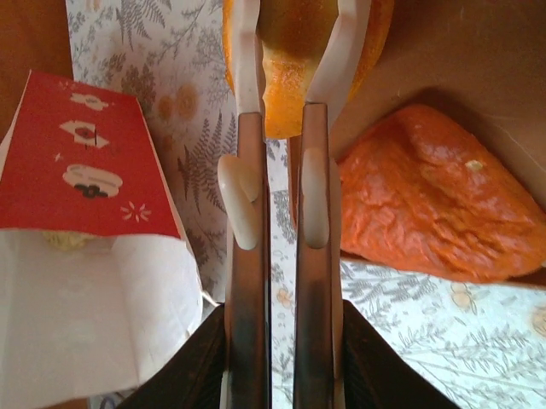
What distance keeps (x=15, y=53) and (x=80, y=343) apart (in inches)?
19.00

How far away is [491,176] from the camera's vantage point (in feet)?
0.541

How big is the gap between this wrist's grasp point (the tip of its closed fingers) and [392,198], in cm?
10.6

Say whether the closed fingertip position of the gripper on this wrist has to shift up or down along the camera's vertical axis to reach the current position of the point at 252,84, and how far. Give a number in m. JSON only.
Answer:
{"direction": "up", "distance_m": 0.068}

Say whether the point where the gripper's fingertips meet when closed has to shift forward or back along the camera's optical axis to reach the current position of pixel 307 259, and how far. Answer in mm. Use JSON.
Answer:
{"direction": "back", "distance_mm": 20}

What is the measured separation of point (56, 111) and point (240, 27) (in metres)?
0.272

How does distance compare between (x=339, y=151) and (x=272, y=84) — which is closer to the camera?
(x=272, y=84)

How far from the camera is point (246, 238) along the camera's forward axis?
79mm

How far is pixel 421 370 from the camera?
22.3 centimetres

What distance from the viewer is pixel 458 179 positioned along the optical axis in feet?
0.560

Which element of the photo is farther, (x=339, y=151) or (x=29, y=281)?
(x=29, y=281)

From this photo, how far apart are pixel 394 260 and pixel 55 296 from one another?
0.365 meters

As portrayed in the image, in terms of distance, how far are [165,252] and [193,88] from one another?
18.7 centimetres

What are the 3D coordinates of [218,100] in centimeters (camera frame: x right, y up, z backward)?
(-5.4, 10.4, -32.2)

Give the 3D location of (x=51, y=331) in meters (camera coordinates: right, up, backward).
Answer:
(-0.222, -0.124, -0.327)

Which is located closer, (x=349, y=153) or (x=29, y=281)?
(x=349, y=153)

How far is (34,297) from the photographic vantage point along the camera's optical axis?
0.351 m

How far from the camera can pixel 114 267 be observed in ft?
1.452

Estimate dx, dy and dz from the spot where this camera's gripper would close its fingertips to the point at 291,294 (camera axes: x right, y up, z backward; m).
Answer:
(0.013, -0.043, -0.193)

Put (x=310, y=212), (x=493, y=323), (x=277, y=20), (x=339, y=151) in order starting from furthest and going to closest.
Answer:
(x=339, y=151)
(x=493, y=323)
(x=277, y=20)
(x=310, y=212)

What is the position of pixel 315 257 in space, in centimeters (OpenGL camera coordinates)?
(0.9, -1.1, -7.5)

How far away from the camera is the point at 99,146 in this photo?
0.925 feet

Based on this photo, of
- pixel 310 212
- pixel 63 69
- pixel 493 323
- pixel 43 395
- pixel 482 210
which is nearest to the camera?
pixel 310 212

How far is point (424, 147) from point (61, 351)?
1.181 feet

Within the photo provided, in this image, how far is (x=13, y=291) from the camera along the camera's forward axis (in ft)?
1.133

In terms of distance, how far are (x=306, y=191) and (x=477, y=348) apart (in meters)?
0.188

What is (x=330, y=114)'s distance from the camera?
0.095m
